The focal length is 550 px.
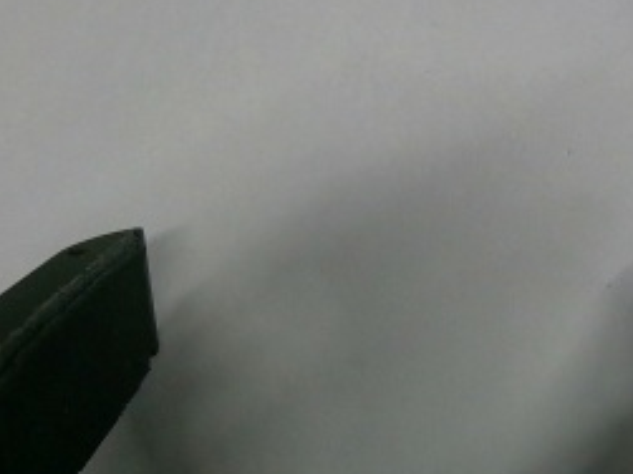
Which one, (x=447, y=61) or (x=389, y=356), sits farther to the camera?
(x=447, y=61)

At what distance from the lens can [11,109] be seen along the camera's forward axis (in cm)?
13.3

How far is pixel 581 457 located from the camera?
0.307 ft

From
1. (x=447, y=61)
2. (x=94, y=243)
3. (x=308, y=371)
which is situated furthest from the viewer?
(x=447, y=61)

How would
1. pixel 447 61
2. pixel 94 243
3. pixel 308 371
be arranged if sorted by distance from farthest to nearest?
pixel 447 61 > pixel 308 371 > pixel 94 243

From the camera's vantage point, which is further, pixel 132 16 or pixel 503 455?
pixel 132 16

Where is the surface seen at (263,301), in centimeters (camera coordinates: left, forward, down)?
(1.0, 11.0, 1.2)

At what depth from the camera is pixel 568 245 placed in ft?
0.352

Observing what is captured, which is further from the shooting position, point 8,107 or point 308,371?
point 8,107

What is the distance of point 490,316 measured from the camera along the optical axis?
104 millimetres

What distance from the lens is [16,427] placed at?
0.060 metres

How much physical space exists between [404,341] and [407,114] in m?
0.051

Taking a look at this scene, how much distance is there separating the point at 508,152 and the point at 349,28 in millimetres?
50

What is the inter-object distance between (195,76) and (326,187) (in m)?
0.043

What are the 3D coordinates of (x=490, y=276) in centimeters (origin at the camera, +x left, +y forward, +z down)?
(-3.5, 10.7, 0.8)

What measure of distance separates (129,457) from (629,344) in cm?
9.4

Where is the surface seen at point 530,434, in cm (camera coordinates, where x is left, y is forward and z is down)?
(-3.8, 9.6, 3.5)

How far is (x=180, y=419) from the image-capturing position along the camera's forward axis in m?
0.103

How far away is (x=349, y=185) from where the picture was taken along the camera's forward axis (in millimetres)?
117

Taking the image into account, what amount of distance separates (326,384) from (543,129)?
72 millimetres

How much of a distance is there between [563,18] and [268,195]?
85mm

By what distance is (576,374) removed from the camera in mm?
99

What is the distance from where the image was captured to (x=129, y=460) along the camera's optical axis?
10.1 centimetres
